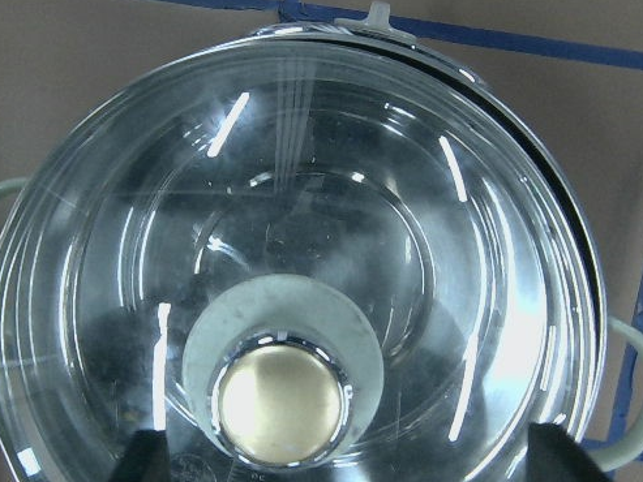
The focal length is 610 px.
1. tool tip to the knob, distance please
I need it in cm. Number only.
3
